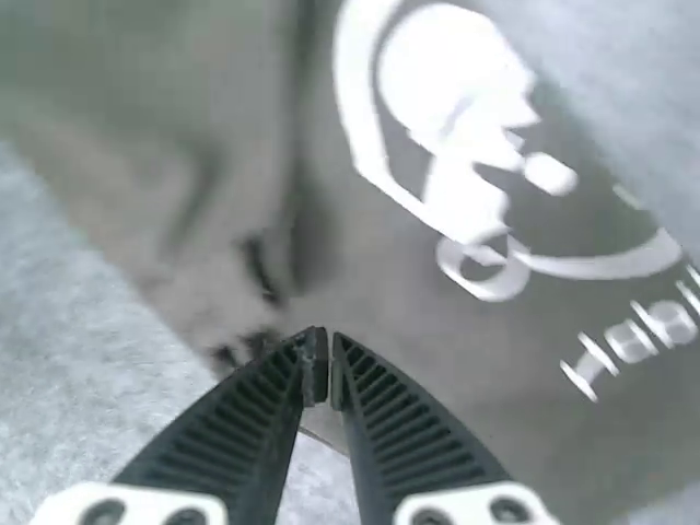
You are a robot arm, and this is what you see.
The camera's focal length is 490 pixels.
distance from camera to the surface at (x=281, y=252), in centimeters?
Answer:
about 18.0 cm
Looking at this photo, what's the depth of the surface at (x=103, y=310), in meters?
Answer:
about 0.189 m
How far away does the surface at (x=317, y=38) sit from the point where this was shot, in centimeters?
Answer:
about 15.2 cm
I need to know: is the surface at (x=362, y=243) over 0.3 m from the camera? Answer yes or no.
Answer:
no
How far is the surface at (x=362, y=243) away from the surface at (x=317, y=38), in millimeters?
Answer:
about 69 mm
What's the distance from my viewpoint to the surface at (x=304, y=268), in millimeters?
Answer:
about 182 mm
